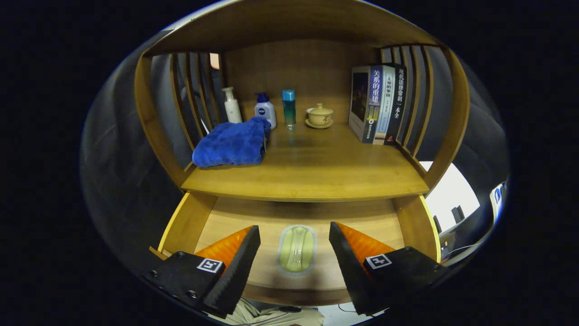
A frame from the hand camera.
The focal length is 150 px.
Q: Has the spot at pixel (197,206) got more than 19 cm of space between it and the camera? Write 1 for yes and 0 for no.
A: 1
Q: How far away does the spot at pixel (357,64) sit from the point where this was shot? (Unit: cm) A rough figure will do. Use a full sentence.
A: The distance from the camera to the spot at pixel (357,64) is 34 cm.
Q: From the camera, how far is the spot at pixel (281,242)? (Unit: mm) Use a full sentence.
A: In camera coordinates, the spot at pixel (281,242) has a depth of 292 mm.
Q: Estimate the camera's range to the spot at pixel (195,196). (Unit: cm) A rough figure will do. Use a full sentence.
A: The camera sees the spot at pixel (195,196) at a depth of 30 cm.
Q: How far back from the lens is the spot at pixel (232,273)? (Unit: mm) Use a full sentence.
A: Measured from the camera, the spot at pixel (232,273) is 61 mm away.
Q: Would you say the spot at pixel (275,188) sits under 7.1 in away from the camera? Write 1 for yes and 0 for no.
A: 0
